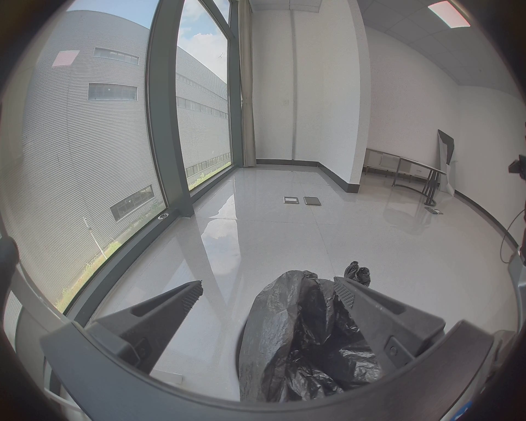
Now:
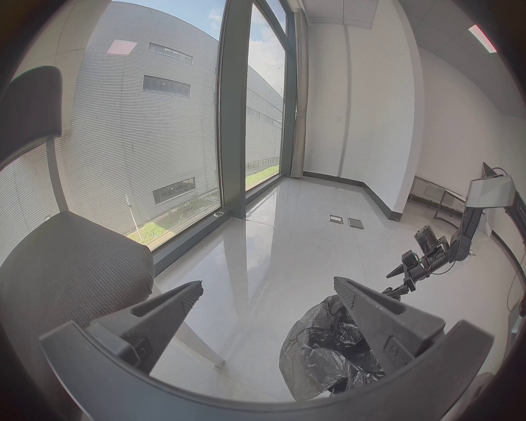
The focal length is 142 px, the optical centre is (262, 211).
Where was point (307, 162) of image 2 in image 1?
[259, 149]
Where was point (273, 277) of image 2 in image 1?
[225, 274]
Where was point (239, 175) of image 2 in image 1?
[177, 172]
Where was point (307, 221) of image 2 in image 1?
[261, 207]
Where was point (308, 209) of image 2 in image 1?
[261, 195]
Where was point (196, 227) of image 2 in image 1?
[141, 235]
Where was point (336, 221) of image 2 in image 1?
[292, 202]
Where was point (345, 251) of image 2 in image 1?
[303, 231]
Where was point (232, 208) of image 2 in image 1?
[177, 207]
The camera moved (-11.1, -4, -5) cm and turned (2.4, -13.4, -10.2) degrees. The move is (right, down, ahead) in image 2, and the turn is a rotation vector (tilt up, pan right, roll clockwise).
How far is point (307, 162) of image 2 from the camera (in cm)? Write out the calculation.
In image 1: (259, 149)
Lens distortion: small
Without the rotation = (259, 149) rotated by (-2.4, 13.4, 10.2) degrees = (303, 158)
Shift in x = 303 - 307 = -4 px, too small to triangulate
Depth ≈ 225.2 cm
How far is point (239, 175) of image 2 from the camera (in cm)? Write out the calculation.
In image 1: (177, 172)
Lens distortion: too large to triangulate
Depth ≈ 86.6 cm
